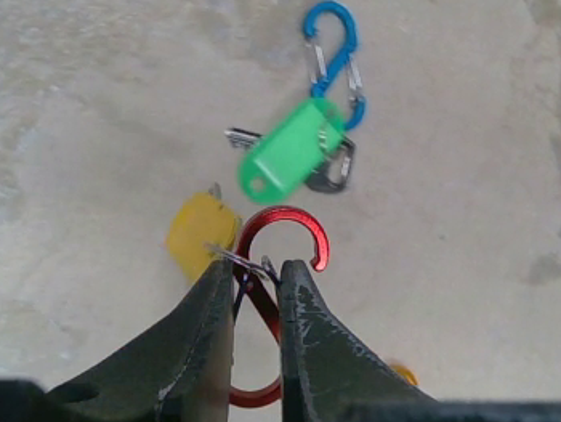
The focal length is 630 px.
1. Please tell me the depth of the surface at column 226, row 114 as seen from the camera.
232 mm
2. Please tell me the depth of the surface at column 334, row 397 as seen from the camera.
74 mm
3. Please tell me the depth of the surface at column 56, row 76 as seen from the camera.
209 mm
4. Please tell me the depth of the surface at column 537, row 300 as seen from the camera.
293 mm
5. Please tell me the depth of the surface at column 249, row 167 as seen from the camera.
234 mm
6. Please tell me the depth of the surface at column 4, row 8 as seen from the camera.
202 mm
